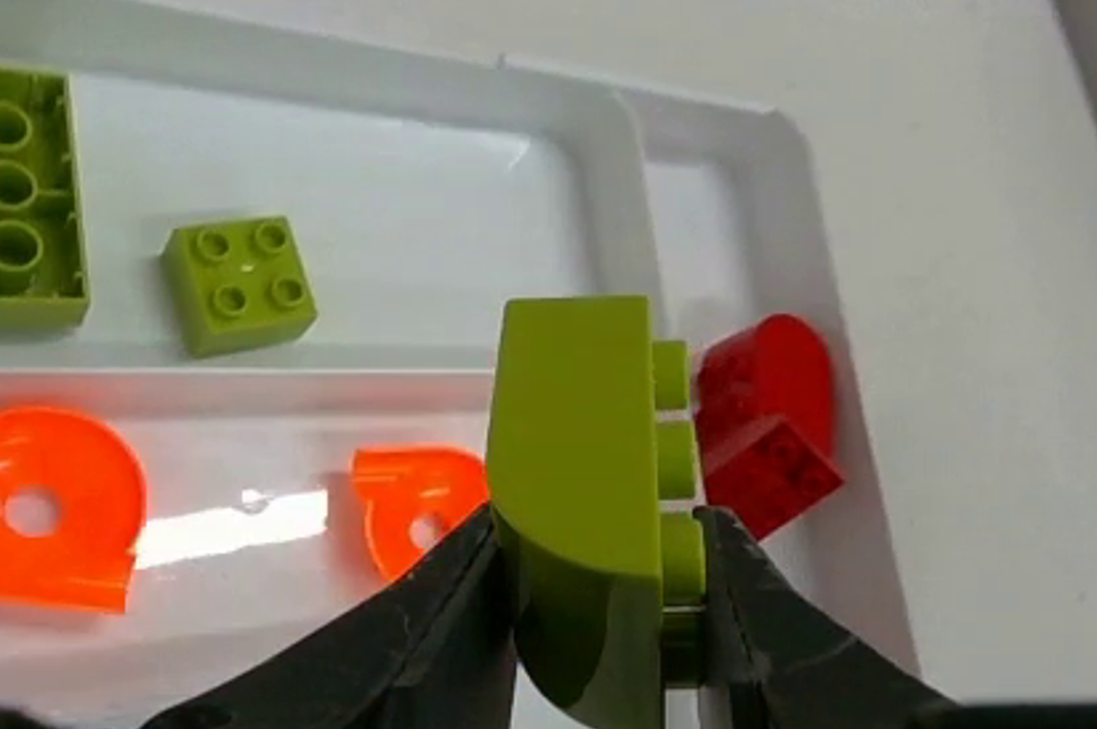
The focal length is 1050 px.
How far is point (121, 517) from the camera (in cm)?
25.3
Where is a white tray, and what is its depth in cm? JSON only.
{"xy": [448, 187], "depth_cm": 35.1}
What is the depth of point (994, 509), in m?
0.485
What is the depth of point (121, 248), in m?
0.285
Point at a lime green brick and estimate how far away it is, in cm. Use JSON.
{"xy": [235, 272], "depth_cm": 28.2}
